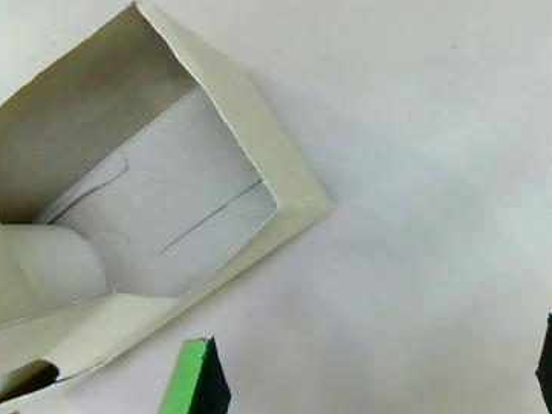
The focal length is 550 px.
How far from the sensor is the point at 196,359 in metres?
0.121

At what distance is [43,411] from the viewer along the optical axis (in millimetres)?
278

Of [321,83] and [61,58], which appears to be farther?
[321,83]

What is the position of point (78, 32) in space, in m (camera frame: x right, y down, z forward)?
(-0.110, -0.094, 0.283)

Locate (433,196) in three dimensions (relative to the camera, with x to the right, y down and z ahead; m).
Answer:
(0.066, -0.005, 0.228)

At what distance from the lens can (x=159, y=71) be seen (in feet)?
0.748

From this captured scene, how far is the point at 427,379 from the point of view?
0.224 metres

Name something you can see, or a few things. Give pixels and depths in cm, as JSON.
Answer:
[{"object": "carrier", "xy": [92, 225], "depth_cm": 27.3}]

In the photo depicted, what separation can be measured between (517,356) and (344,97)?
13.6 cm

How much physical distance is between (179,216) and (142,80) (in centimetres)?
6.7

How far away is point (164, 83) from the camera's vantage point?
244 mm

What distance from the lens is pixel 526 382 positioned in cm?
21.2

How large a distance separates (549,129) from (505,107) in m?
0.022

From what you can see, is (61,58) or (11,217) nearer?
(61,58)

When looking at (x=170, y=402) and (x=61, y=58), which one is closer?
(x=170, y=402)

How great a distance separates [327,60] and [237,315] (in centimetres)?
12.2

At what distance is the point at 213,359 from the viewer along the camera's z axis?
0.417 ft

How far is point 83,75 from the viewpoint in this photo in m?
0.195
